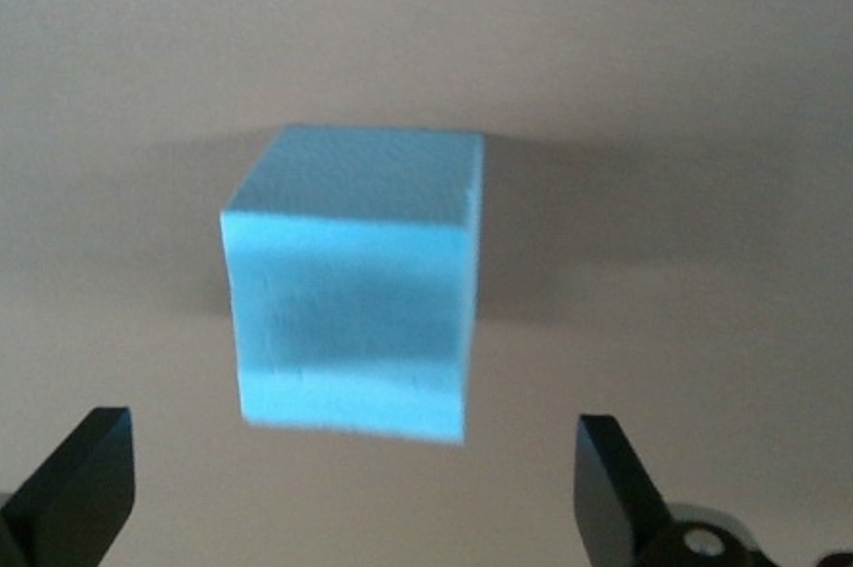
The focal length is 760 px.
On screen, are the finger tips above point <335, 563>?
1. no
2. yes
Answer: 2.
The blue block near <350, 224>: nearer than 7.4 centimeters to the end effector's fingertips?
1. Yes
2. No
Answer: 1.
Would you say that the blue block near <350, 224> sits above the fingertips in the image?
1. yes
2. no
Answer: 1.
